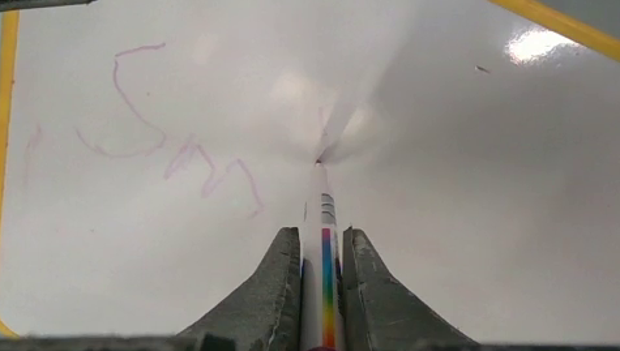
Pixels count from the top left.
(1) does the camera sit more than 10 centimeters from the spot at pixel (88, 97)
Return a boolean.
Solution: true
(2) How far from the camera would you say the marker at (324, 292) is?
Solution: 11.2 centimeters
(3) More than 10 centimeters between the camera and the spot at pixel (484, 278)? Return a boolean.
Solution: true
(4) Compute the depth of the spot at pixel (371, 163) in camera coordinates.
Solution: 22.8 centimeters
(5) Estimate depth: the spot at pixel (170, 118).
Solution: 23.2 centimeters
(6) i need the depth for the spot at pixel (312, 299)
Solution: 11.0 centimeters
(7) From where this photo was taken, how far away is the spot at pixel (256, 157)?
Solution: 23.5 centimeters
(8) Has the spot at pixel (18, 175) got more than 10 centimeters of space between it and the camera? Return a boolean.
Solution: true
